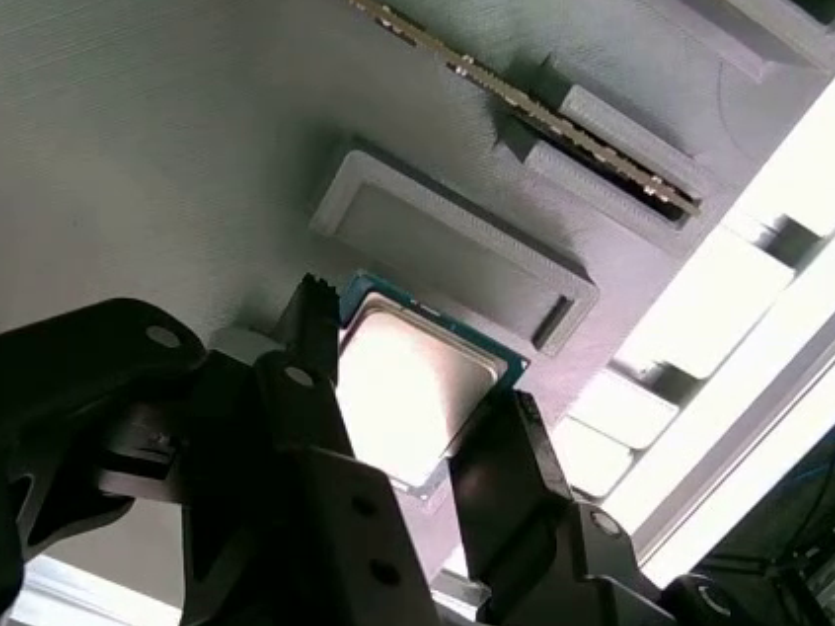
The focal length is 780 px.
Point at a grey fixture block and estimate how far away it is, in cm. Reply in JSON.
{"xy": [451, 253], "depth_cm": 15.5}
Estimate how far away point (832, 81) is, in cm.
14.7
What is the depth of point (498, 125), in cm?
15.1
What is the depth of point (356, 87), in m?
0.148
